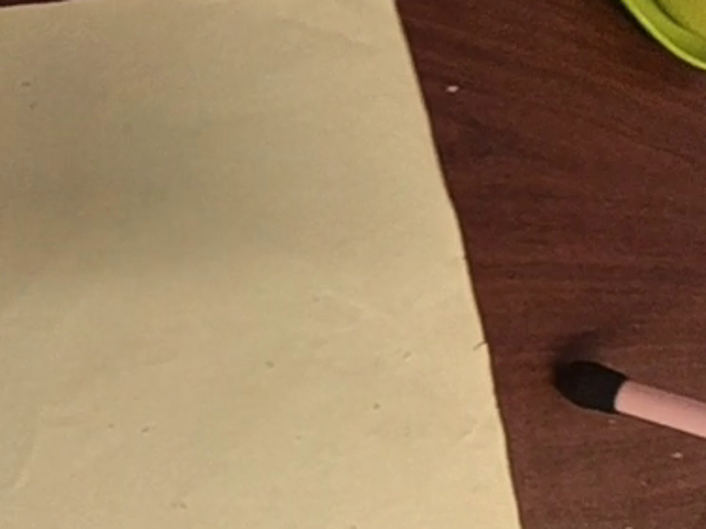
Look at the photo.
So how far is the surface at (650,29) from the surface at (380,154) (cm)?
=> 18 cm
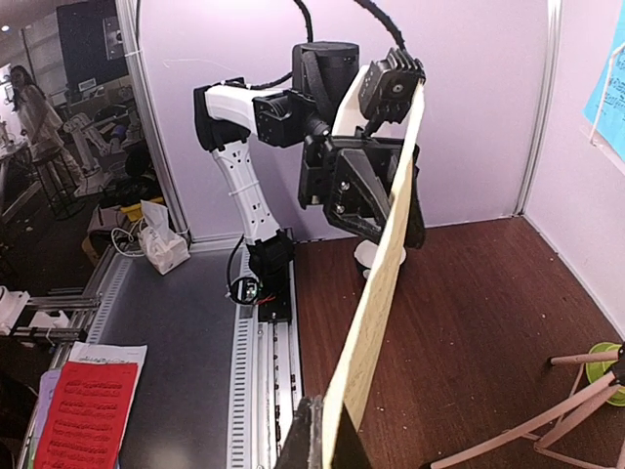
So how far is the surface at (294,380) from the surface at (107,181) (cm)?
=> 113 cm
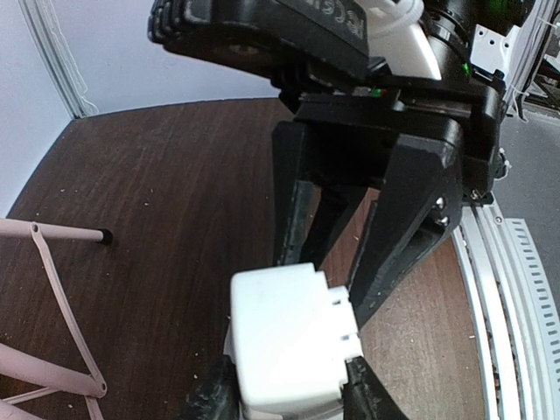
So how far is the surface at (215,277) from the surface at (454,171) (cm)?
=> 26 cm
